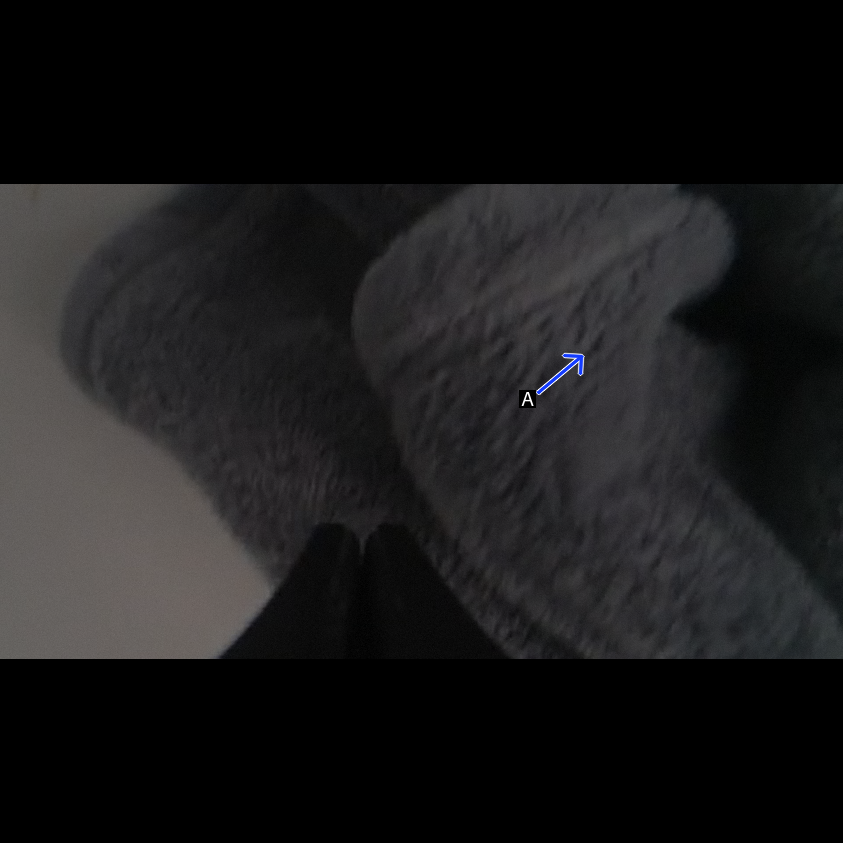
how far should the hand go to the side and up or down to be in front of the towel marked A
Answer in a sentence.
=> 0.032 m right and 0.034 m up should do it.
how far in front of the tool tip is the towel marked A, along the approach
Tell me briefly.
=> Roughly 0.018 m ahead of the tips.
